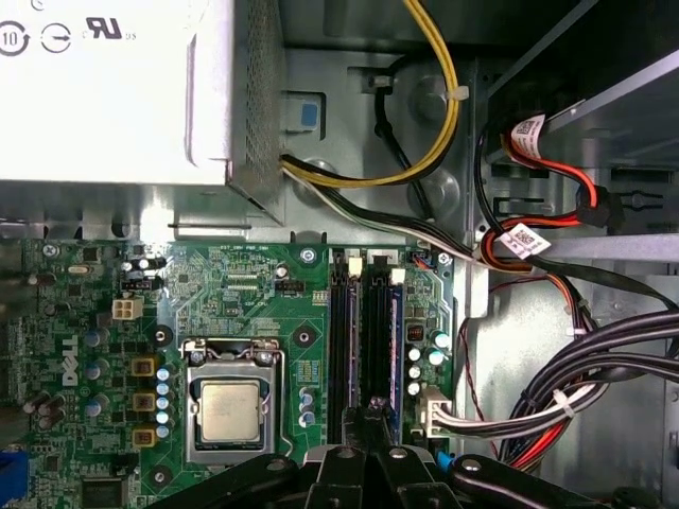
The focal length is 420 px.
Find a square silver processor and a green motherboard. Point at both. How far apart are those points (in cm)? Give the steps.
Square silver processor: at (229, 414), depth: about 21.7 cm
Green motherboard: at (166, 363), depth: about 21.9 cm
Gap across the image: about 4.3 cm
Depth gap = 21.9 - 21.7 = 0.2 cm
Distance = sqrt(gap across the image^2 + depth gap^2) = sqrt(4.3^2 + 0.2^2) = 4.3 cm
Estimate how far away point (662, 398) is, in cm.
25.6
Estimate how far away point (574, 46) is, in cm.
15.5
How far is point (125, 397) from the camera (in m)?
0.219
